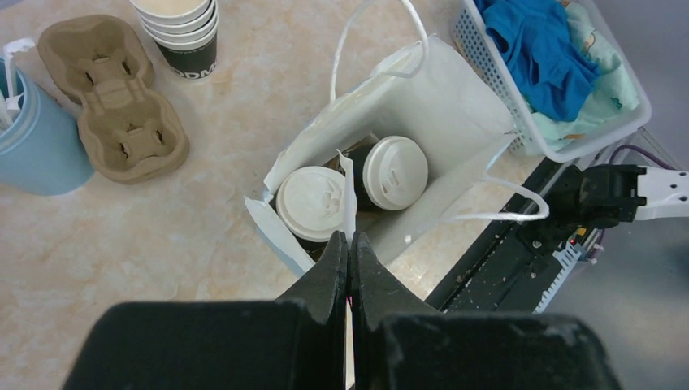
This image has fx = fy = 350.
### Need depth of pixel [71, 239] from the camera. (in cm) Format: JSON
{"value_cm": 43.5}

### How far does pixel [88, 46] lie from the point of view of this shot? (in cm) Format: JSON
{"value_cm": 44.5}

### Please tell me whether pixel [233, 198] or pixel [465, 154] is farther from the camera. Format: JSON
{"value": "pixel [233, 198]"}

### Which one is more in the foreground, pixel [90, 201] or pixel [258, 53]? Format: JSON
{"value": "pixel [90, 201]"}

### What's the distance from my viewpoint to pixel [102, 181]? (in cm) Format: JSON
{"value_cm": 45.8}

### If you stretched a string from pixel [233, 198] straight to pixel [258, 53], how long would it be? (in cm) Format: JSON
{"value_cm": 23.9}

